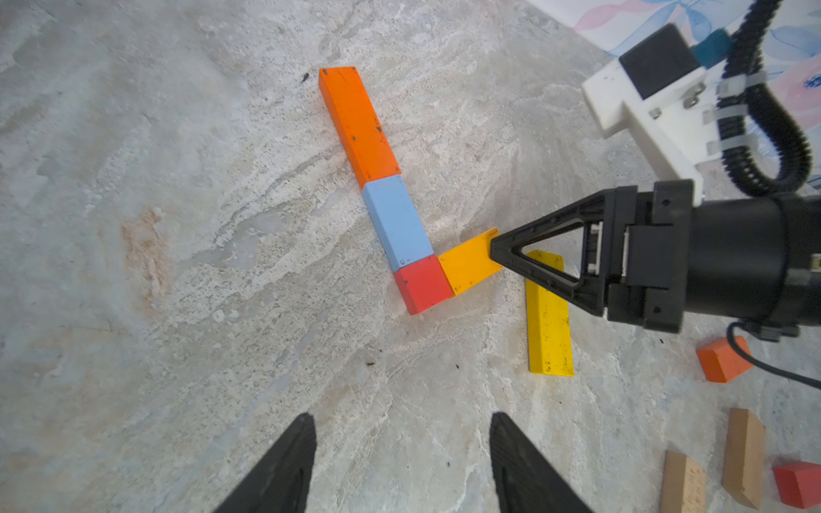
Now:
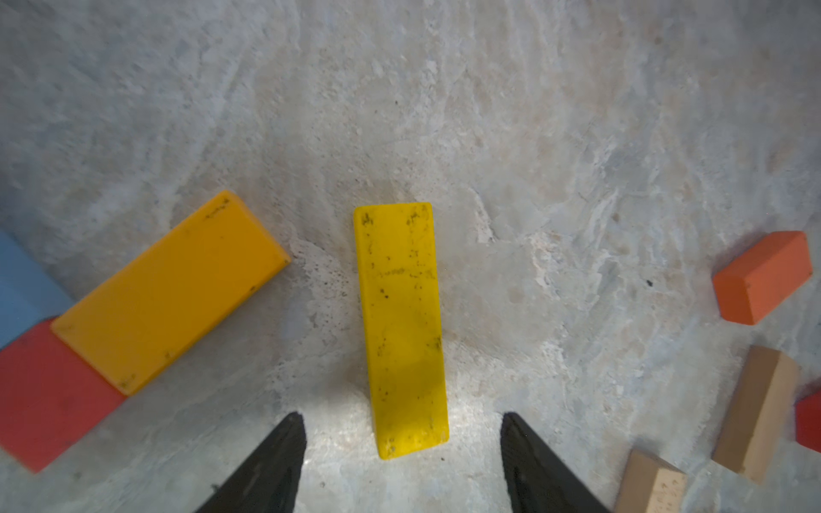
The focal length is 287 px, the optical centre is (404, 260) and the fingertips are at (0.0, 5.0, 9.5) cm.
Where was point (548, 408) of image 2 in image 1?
[614, 396]
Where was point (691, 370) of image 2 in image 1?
[695, 409]
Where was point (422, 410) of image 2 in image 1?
[562, 353]
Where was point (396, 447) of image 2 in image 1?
[550, 368]
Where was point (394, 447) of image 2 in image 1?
[549, 367]
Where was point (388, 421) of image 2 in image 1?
[547, 352]
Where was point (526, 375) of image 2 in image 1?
[601, 369]
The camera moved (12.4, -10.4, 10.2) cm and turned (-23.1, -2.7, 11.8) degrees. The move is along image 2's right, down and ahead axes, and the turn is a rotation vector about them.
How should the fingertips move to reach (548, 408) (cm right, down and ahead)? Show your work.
Same point in image 1: (614, 396)
Lens distortion: small
With the camera's turn undone = (614, 396) rotated by (23.1, 2.7, -11.8) degrees = (630, 230)
Parallax in y = 230 - 408 = -178 px
Pixels from centre = 230 - 260 = -30 px
Depth = (focal length * move down - pixels from centre * move ahead) / parallax = (287 * (-10.4) - (-30) * 10.2) / (-178) = (-2984.8 - (-306)) / (-178) = -2678.8 / (-178) = 15.0 cm
Right of the camera ≈ 7.5 cm
Down from the camera ≈ 7.2 cm
From the fingertips = (right, down, depth) - fingertips = (7.5, 7.2, 15.0) - (0.0, 5.0, 9.5) = (7.5, 2.2, 5.5) cm
Would the fingertips close on that exact spot? no
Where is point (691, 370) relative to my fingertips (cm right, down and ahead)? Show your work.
Same point in image 1: (695, 409)
Lens distortion: small
With the camera's turn undone = (695, 409) rotated by (23.1, 2.7, -11.8) degrees = (711, 227)
Parallax in y = 227 - 370 = -143 px
Pixels from centre = 227 - 260 = -33 px
Depth = (focal length * move down - pixels from centre * move ahead) / parallax = (287 * (-10.4) - (-33) * 10.2) / (-143) = (-2984.8 - (-336.6)) / (-143) = -2648.2 / (-143) = 18.5 cm
Right of the camera ≈ 18.6 cm
Down from the camera ≈ 6.6 cm
From the fingertips = (right, down, depth) - fingertips = (18.6, 6.6, 18.5) - (0.0, 5.0, 9.5) = (18.6, 1.6, 9.0) cm
Would the fingertips close on that exact spot? no
